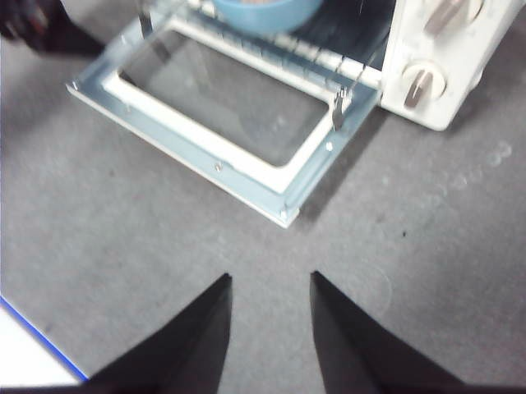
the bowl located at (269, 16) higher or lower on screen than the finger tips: Higher.
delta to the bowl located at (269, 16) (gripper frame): 1 mm left, 98 mm up and 219 mm forward.
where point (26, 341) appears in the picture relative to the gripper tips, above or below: Below.
